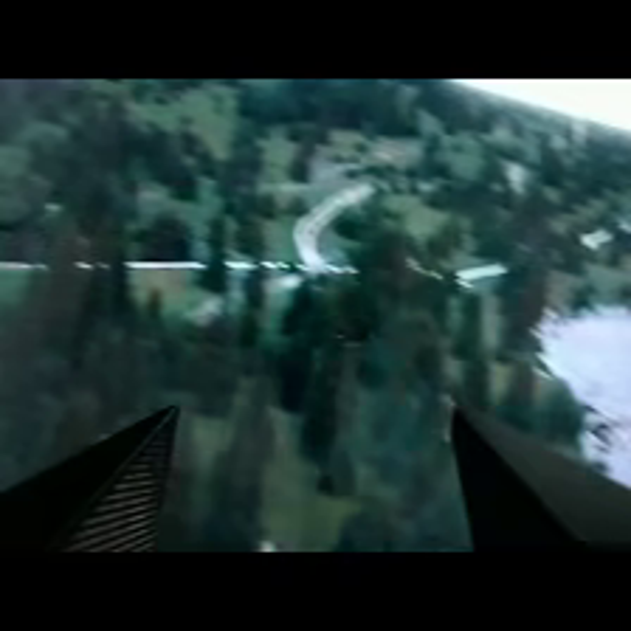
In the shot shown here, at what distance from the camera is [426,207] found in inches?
14.79

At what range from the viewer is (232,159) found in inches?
14.27

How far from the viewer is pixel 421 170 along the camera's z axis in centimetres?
38.0

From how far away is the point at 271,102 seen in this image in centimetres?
37.6

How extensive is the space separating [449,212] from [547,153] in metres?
0.068

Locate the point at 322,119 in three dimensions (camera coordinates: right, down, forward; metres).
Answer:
(0.016, -0.116, 0.379)

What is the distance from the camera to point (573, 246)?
0.381 m

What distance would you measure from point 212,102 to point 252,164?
4.3 cm

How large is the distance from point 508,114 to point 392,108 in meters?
0.066

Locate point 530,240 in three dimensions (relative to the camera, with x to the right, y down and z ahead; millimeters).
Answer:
(133, -48, 380)

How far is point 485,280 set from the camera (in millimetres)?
371

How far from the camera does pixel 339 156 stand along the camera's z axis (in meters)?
0.376

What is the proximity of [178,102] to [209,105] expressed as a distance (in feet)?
0.055

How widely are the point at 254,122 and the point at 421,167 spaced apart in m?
0.096

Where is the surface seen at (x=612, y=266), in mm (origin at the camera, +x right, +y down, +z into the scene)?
(179, -34, 380)

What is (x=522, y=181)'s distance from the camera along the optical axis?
38.4 cm

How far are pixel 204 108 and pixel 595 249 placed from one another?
0.232m

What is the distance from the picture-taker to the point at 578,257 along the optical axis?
380mm
